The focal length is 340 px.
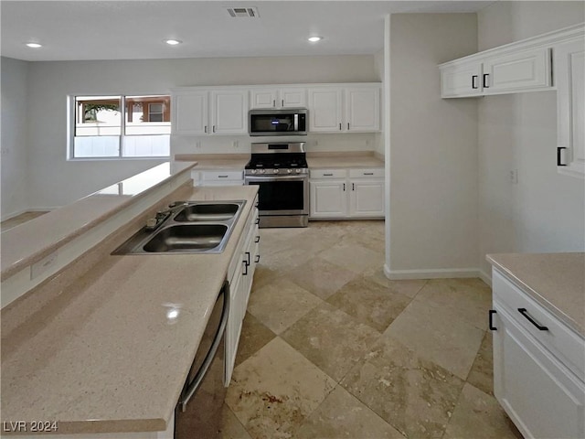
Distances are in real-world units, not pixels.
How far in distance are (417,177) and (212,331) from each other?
2626 millimetres

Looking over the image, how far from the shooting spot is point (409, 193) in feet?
10.6

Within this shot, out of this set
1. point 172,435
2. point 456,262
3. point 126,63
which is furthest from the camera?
point 126,63

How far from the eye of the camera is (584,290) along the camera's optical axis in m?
1.23

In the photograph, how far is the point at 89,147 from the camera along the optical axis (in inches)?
249

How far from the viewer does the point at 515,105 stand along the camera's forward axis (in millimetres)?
2648

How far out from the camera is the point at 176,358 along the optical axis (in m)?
0.83

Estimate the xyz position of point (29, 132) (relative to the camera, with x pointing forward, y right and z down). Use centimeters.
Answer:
(608, -465, -155)

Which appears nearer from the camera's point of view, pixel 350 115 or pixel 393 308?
pixel 393 308

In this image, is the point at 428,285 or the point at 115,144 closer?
the point at 428,285

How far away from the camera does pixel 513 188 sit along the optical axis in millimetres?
2771

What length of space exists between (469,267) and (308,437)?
96.1 inches

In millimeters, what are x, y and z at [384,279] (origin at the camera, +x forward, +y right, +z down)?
(3301, 883, 576)

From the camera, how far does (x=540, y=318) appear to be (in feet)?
4.01

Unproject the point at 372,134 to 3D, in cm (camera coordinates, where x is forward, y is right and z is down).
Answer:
(594, 138, -146)

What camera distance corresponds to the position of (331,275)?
338 centimetres

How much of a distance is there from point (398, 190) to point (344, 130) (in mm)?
2594

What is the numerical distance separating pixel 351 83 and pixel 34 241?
17.0ft

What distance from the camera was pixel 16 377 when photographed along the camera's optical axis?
77cm

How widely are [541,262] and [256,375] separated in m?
1.55

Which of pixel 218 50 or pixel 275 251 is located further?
pixel 218 50

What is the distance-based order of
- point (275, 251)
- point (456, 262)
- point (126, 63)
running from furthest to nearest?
point (126, 63) → point (275, 251) → point (456, 262)

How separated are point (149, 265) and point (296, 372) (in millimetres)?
1092
